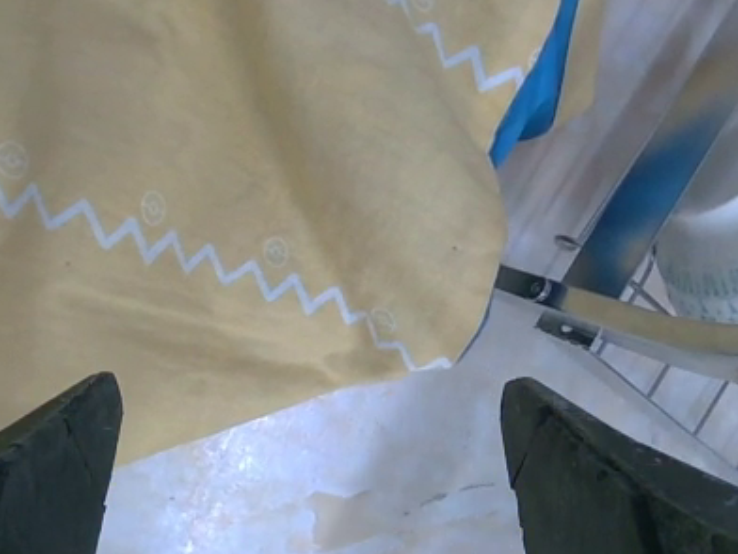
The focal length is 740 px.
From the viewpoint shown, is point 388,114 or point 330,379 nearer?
point 388,114

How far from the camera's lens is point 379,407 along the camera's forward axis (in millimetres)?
314

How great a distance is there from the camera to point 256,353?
10.77 inches

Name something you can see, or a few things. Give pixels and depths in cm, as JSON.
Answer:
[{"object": "yellow cloth", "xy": [72, 76], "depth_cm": 21.9}]

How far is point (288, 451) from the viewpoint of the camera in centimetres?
29.9

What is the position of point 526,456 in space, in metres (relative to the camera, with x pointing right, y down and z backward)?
(0.028, 0.033, -0.134)

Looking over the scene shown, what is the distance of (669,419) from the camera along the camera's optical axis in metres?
0.391

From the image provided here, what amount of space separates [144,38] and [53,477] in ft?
0.536

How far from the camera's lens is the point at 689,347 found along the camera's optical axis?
20.2cm

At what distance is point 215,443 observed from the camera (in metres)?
0.284

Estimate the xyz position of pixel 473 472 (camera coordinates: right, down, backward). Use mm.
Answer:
(48, 91, -343)

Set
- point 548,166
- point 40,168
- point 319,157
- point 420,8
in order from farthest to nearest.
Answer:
1. point 548,166
2. point 420,8
3. point 319,157
4. point 40,168

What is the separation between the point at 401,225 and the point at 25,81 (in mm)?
124

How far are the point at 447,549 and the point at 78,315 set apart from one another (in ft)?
0.698

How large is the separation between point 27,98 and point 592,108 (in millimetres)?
230

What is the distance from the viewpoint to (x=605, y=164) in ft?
1.109

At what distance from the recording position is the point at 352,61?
0.232 metres

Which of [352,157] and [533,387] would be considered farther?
[352,157]
